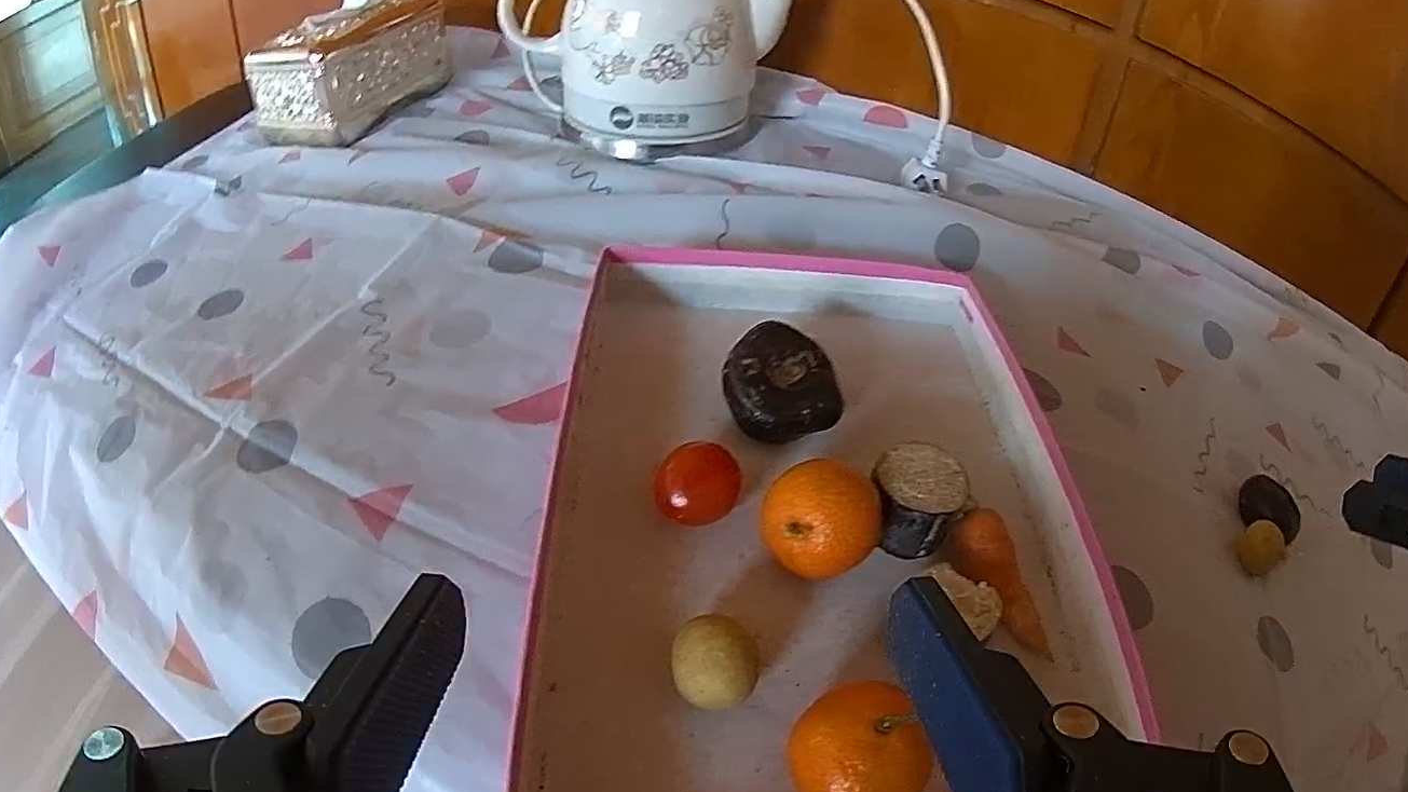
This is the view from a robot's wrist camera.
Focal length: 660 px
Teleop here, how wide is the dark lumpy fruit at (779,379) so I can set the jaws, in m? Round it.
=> 0.04
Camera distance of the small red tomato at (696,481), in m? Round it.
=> 0.22
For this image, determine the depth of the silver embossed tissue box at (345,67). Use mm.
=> 452
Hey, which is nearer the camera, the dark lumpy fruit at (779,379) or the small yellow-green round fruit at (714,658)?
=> small yellow-green round fruit
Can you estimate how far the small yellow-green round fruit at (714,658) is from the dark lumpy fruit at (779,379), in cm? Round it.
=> 12
